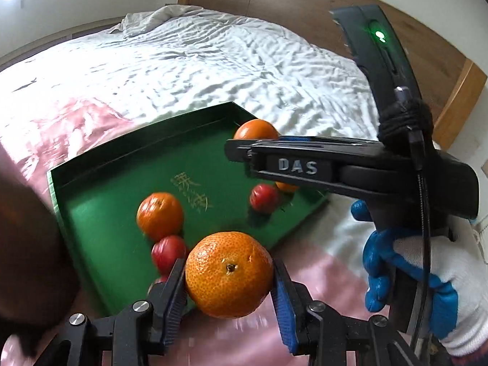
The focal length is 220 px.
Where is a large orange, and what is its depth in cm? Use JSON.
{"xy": [229, 270], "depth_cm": 9.3}
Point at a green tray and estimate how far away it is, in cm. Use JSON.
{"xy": [99, 189], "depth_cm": 23.4}
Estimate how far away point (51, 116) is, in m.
0.279
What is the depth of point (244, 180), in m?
0.280
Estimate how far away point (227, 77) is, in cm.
45.1
